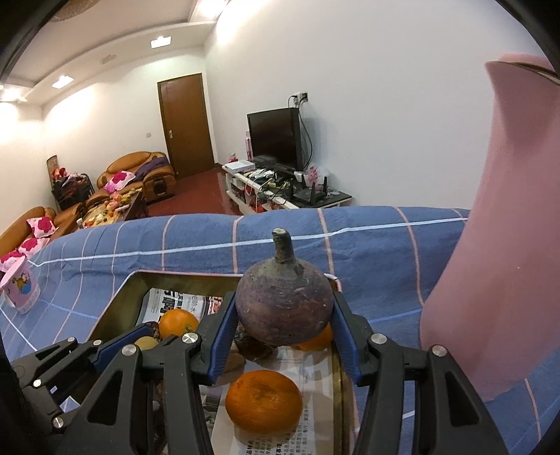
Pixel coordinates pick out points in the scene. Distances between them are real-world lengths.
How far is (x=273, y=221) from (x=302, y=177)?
1.16 m

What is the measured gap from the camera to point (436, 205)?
775 millimetres

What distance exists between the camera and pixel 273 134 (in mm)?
1525

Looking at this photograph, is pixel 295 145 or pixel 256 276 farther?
pixel 295 145

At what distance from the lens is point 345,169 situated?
4.022 ft

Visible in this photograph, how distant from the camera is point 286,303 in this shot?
0.09 metres

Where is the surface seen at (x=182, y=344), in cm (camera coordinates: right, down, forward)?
(-3.9, 4.1, 7.1)

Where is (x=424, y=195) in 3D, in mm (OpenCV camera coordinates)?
(654, -207, 818)

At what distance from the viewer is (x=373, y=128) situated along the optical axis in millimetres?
926

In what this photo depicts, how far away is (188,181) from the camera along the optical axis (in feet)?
11.97

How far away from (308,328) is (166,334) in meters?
0.12

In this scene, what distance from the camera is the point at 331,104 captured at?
3.614 feet

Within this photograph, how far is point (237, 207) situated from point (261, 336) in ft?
7.97

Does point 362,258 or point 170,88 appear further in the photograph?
point 170,88

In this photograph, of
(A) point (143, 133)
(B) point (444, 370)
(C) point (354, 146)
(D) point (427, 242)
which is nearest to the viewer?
(B) point (444, 370)

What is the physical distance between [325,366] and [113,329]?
0.19m

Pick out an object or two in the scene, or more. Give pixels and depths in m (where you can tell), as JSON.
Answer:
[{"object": "tray", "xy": [117, 299], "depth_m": 0.154}, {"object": "tall pink cylinder", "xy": [497, 262]}, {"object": "dark purple stemmed fruit", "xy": [283, 308], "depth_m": 0.089}, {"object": "orange", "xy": [264, 403], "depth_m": 0.094}, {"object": "pink printed cup", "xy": [21, 285]}]

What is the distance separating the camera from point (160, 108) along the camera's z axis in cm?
300.8
